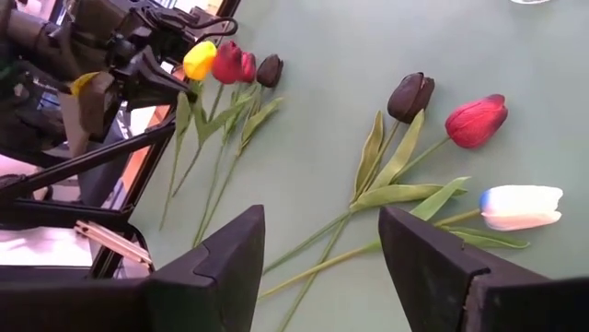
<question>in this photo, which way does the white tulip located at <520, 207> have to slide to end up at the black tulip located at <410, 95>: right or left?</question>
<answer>left</answer>
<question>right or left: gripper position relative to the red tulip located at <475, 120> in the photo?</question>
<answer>left</answer>
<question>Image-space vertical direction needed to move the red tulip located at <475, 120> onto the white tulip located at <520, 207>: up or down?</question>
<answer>down</answer>
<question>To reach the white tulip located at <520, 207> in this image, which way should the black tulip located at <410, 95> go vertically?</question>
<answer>down</answer>
